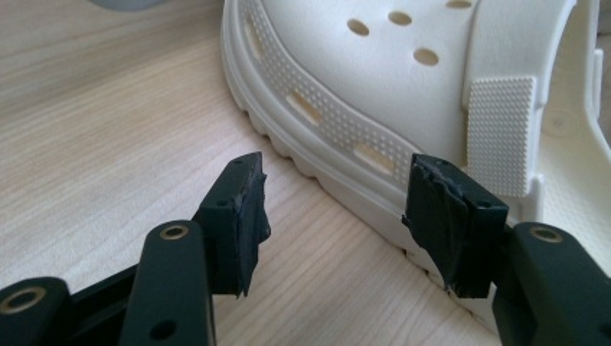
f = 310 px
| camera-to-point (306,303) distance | 13.9 cm |
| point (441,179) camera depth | 8.1 cm |
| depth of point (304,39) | 12.0 cm |
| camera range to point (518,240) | 6.6 cm |
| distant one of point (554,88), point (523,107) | point (554,88) |
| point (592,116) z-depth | 13.7 cm |
